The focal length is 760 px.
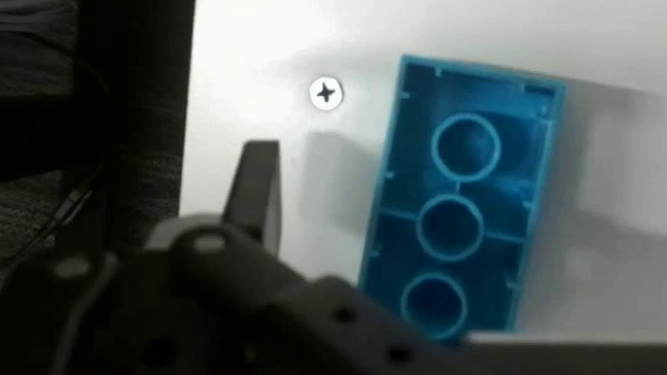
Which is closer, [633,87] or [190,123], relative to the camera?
[633,87]

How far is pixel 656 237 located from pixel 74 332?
12.3cm

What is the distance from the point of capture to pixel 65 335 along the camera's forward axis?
95 millimetres

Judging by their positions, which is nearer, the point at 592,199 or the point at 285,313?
the point at 285,313

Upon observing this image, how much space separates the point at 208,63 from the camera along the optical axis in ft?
0.585

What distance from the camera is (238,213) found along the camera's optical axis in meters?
0.127

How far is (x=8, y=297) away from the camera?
10.2 cm

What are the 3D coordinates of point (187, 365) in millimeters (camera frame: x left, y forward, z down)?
(22, 119, 27)

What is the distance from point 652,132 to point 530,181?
0.033 meters

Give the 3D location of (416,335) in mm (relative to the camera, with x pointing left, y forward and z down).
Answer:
(-10, 90, 17)

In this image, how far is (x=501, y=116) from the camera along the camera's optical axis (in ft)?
0.498

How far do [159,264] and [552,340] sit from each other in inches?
2.30

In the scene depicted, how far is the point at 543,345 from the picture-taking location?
97mm

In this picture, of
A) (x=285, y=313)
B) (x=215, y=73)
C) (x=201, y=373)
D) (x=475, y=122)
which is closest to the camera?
(x=285, y=313)

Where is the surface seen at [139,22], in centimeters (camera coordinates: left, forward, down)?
(26.0, 100.2, -22.2)

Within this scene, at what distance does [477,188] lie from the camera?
15.5 cm

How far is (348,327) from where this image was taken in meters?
0.090

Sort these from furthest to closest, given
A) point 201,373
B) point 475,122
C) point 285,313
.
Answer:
point 475,122, point 201,373, point 285,313

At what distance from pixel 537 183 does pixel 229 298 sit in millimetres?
72

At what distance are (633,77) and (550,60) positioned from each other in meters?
0.018

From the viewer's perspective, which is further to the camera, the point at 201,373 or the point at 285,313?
the point at 201,373

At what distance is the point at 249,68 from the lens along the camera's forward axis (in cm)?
17.6
